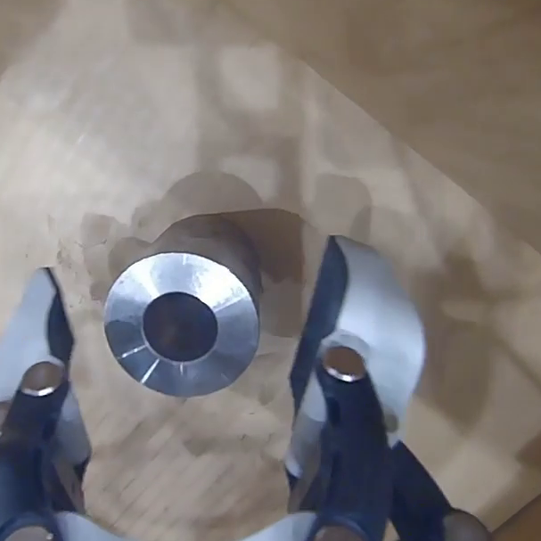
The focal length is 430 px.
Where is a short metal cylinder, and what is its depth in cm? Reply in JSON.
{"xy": [183, 309], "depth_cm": 9.7}
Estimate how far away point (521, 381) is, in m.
0.149
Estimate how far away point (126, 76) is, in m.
0.139
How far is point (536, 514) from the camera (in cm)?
16.0
